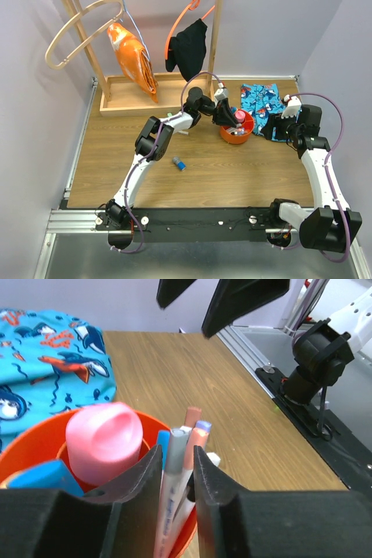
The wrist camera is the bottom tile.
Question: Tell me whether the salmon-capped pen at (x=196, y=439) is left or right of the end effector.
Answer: right

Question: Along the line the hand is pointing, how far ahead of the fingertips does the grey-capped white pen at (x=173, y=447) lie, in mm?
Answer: 7 millimetres

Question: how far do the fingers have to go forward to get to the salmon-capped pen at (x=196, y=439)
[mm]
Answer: 15 millimetres

